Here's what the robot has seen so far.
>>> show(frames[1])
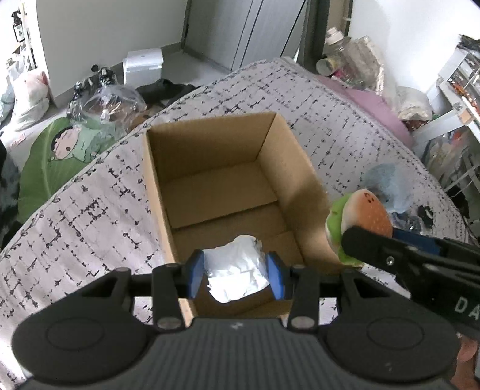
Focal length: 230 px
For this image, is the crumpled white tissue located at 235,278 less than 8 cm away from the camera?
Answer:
nope
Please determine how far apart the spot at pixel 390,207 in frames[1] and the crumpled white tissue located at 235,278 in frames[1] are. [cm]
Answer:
32.9 cm
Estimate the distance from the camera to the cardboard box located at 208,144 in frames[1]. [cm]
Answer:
25.7 cm
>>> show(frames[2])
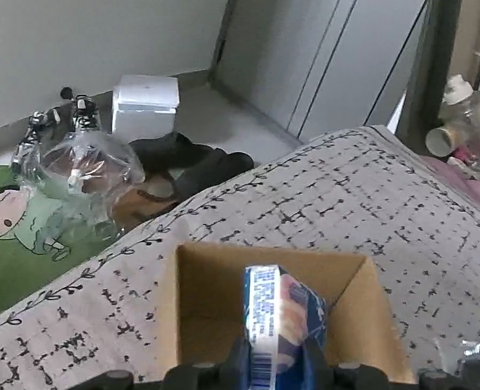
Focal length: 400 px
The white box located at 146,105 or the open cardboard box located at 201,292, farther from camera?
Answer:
the white box
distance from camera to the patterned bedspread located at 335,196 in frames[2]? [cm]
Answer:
49.9 cm
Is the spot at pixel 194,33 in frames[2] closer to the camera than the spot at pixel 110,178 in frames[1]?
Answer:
nope
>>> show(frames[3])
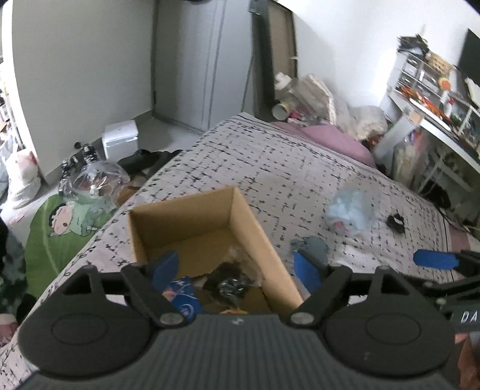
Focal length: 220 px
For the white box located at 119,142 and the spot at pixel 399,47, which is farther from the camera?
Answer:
the white box located at 119,142
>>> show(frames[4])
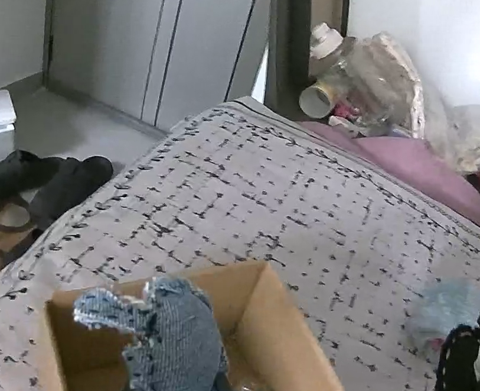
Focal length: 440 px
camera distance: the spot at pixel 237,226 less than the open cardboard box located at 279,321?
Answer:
nope
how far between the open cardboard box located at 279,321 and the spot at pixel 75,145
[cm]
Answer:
115.9 cm
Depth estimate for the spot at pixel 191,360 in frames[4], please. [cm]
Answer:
12.8 cm
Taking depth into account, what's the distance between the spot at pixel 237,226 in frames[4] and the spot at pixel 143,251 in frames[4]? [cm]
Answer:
11.0 cm
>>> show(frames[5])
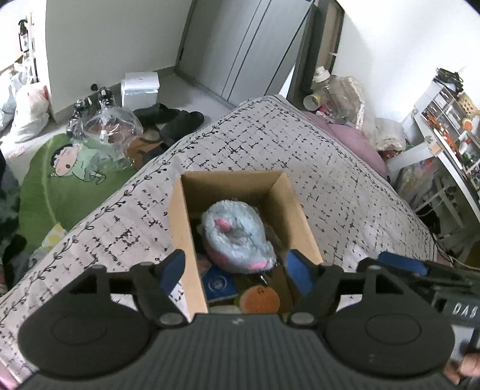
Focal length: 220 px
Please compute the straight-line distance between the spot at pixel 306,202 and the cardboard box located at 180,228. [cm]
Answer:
28.2 cm
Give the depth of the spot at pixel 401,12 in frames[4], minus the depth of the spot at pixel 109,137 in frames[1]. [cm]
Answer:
15.7 cm
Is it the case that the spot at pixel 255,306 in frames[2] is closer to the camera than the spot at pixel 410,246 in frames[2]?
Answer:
yep
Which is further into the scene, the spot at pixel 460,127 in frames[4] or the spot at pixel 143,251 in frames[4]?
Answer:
the spot at pixel 460,127 in frames[4]
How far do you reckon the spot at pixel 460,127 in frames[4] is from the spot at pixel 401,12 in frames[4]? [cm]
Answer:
34.5 cm
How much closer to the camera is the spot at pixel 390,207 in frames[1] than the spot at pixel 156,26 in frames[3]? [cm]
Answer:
72.1 cm
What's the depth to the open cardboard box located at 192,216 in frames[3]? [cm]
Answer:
32.0 cm
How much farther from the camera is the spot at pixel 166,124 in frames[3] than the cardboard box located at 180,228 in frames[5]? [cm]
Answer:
121.6 cm
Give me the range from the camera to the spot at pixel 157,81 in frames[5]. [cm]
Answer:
105.7 cm
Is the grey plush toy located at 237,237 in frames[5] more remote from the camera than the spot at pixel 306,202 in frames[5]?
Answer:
nope
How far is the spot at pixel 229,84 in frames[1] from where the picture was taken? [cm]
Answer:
41.8 cm
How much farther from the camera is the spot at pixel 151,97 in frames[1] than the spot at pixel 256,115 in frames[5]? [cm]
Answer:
41.2 cm
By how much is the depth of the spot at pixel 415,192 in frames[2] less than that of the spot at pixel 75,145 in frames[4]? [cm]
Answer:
74.2 cm
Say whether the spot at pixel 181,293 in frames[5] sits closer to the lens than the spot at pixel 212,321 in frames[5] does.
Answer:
nope
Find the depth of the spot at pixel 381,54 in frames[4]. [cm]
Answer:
74.5 cm
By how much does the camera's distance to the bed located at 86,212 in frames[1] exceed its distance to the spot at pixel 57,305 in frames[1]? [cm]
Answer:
18.2 cm
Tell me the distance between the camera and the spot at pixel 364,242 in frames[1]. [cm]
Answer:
11.5 cm
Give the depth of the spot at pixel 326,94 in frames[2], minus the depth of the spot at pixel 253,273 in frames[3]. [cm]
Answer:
103.7 cm
